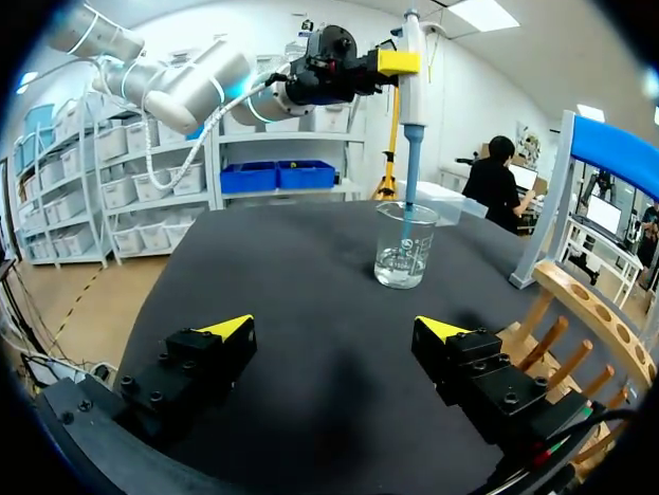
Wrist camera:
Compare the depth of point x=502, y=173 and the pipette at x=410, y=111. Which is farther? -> Point x=502, y=173 sits farther back.
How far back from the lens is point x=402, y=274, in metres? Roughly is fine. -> Somewhere near 0.23 m.
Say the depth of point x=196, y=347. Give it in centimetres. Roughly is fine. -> It's 7 cm away.
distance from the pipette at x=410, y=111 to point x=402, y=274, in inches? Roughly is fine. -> About 7 in, straight-line.
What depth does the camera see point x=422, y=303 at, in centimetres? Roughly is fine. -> Depth: 21 cm.
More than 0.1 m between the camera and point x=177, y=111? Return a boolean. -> True
